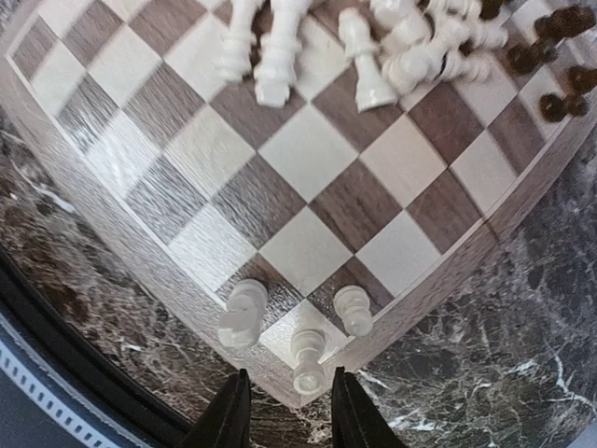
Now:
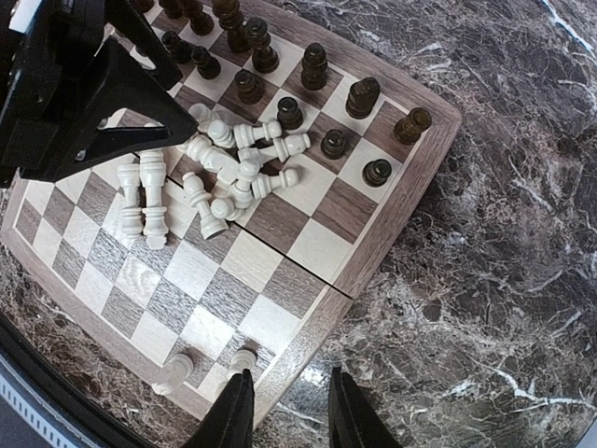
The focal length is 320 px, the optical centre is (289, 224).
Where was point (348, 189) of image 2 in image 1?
[525, 112]
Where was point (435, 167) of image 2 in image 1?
[591, 127]
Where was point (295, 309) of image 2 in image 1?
[439, 240]
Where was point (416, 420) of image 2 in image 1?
[477, 395]
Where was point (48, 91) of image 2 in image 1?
out of view
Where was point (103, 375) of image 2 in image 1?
[95, 293]
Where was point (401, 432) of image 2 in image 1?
[458, 406]
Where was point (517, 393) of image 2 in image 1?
[558, 382]
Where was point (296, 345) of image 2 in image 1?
[424, 289]
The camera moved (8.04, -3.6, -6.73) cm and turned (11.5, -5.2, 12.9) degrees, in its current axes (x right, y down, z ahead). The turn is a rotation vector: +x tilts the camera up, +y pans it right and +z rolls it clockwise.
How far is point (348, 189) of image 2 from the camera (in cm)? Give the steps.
In image 1: (525, 112)
Lens distortion: too large to triangulate
Estimated depth ≈ 19.1 cm
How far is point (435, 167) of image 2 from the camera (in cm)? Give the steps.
In image 1: (591, 127)
Lens distortion: too large to triangulate
Estimated depth ≈ 18.7 cm
